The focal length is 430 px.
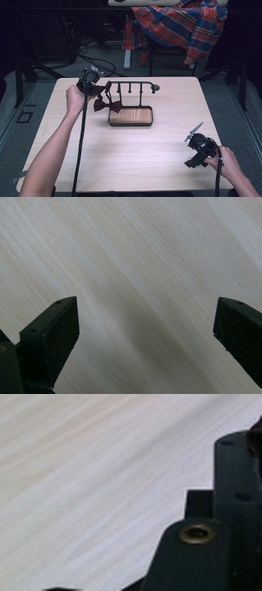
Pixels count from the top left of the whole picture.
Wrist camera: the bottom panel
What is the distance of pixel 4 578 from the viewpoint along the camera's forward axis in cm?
29.8

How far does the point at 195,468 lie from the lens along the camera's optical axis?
28.1 cm

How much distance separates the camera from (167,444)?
0.292m

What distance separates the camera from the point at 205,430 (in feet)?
0.940

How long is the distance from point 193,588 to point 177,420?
24.1cm

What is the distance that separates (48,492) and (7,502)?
29 mm

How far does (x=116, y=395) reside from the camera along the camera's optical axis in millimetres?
316

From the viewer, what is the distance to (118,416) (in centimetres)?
31.0

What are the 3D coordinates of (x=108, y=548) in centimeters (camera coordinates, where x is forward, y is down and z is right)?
(28.3, 3.5, -1.3)

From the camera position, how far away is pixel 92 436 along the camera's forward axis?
0.311 metres

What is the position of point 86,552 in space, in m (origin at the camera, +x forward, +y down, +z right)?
(0.287, 0.037, -0.026)

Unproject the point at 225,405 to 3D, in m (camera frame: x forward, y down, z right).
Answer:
(0.288, -0.060, 0.065)

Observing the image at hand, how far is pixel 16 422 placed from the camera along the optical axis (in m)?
0.333

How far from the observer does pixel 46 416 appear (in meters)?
0.327

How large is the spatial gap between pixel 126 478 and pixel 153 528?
4.0 centimetres
